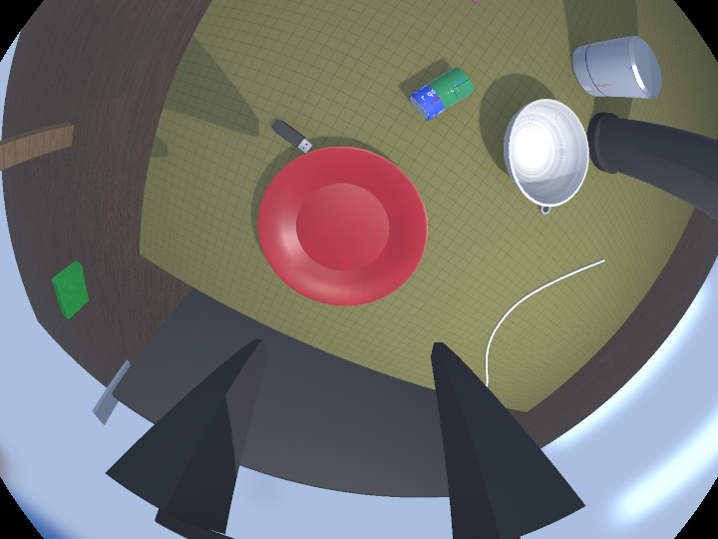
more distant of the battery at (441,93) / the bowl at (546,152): bowl
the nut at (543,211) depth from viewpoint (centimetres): 27.8
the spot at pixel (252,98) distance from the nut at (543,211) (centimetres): 38.9
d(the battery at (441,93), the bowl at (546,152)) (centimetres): 16.3
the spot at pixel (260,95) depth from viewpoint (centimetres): 22.9
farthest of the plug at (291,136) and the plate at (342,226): plate
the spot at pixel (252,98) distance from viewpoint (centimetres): 23.0
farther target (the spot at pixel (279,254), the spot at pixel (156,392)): spot at pixel (156,392)
